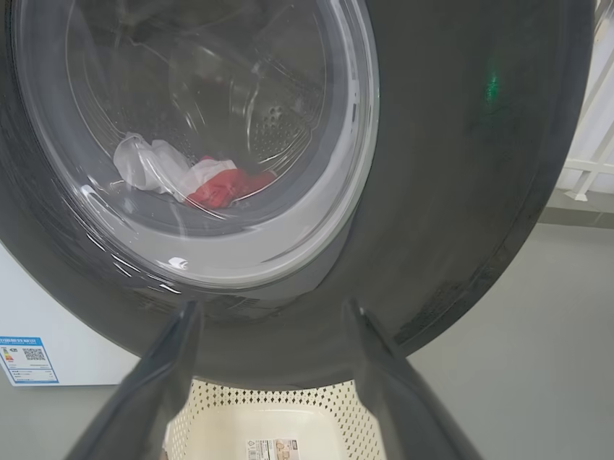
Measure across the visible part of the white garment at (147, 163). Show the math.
True span ≈ 12.0 cm
Opposite edges: (114, 154), (206, 181)
Span in the image = √((206 - 114)² + (181 - 154)²) = 96 px
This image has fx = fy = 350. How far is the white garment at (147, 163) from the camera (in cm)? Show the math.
Distance from the camera = focal length · true span / span in the image = 350 · 12.0 / 96 = 43.8 cm
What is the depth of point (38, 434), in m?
0.529
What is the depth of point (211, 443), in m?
0.548
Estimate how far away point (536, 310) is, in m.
0.945
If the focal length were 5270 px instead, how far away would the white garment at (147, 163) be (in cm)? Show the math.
Distance from the camera = focal length · true span / span in the image = 5270 · 12.0 / 96 = 658.8 cm
